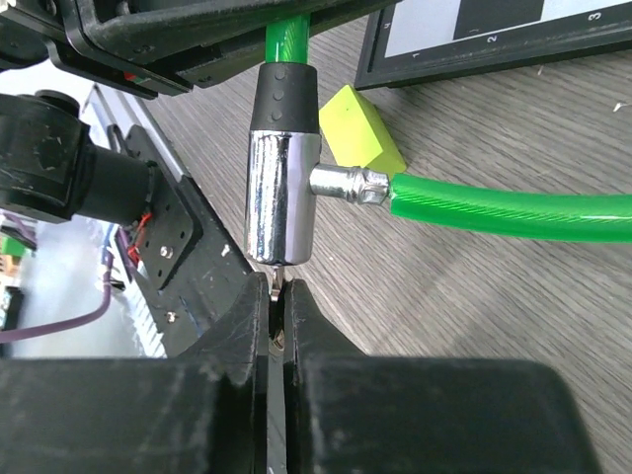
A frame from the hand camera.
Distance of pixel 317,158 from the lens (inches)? 4.9 inches
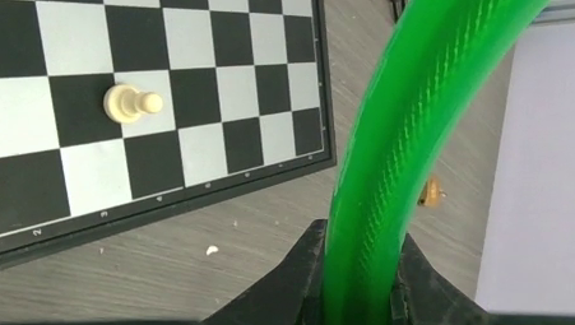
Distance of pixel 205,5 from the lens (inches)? 14.1 inches
